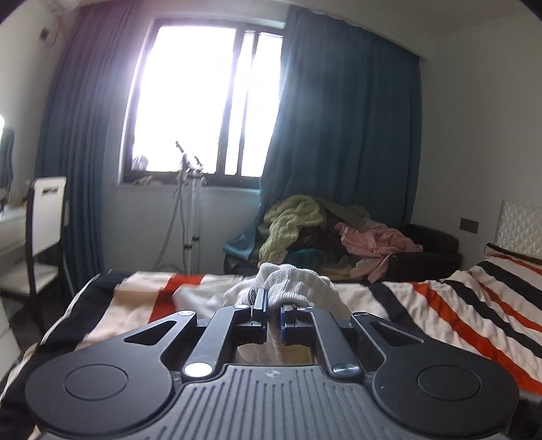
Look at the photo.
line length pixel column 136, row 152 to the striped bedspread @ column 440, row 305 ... 209.3cm
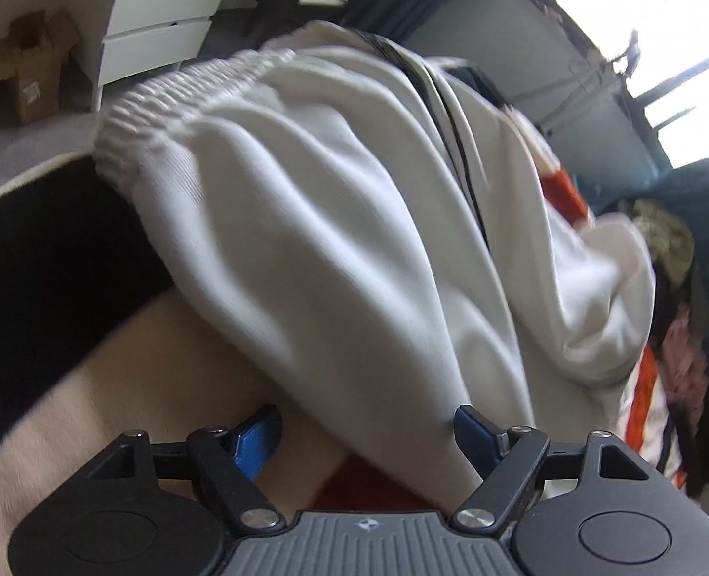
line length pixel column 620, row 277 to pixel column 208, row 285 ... 32.7cm
